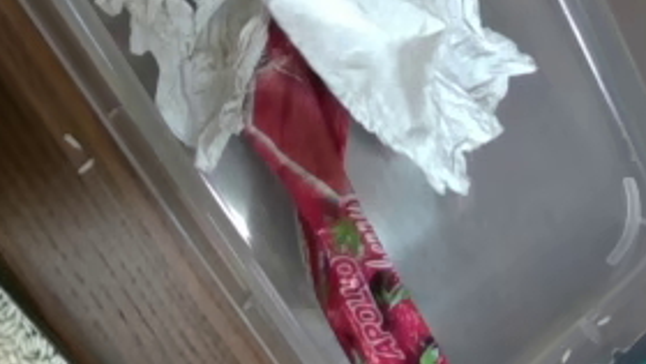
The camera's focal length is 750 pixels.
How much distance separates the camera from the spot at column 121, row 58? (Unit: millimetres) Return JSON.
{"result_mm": 237}
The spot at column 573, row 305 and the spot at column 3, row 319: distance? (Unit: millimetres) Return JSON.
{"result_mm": 229}
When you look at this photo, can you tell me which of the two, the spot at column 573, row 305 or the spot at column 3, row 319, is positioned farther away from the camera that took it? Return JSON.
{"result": "spot at column 573, row 305"}
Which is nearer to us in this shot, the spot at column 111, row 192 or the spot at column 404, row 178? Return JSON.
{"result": "spot at column 111, row 192"}
